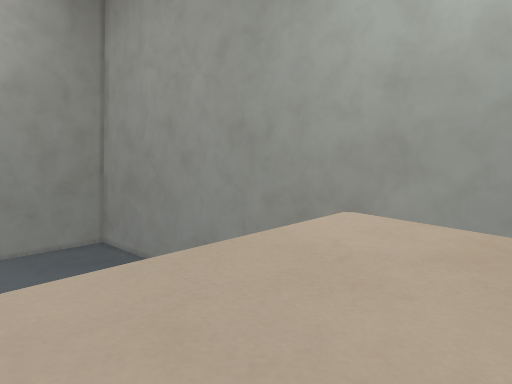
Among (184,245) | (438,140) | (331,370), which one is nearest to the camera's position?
(331,370)

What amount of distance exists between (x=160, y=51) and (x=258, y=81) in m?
0.925

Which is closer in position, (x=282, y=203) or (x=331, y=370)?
(x=331, y=370)

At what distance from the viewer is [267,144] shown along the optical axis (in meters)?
2.044

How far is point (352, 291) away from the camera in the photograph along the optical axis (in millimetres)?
264

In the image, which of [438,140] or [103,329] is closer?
[103,329]

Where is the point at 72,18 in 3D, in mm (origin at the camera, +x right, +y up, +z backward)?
(-1389, 1314, -2774)

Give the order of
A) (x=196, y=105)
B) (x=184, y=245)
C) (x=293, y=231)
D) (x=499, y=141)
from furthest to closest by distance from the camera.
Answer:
(x=184, y=245)
(x=196, y=105)
(x=499, y=141)
(x=293, y=231)

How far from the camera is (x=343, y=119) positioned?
5.769ft

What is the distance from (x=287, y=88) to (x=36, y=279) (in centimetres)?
191.9

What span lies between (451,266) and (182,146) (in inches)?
89.68

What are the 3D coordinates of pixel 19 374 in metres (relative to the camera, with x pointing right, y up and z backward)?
(-0.098, -0.075, -0.151)

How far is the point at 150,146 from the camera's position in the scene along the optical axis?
2.698 metres

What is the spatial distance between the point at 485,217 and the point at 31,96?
287.7 centimetres

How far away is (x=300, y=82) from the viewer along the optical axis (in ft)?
6.204

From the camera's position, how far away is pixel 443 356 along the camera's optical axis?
0.185 m

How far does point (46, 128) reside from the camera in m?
2.724

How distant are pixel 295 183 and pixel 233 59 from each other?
839mm

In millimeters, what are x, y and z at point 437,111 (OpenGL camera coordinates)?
(745, 331, -1504)

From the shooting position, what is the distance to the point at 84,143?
296.1 cm

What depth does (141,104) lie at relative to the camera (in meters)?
2.735

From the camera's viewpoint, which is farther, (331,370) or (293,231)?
(293,231)

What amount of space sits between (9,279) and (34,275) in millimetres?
134
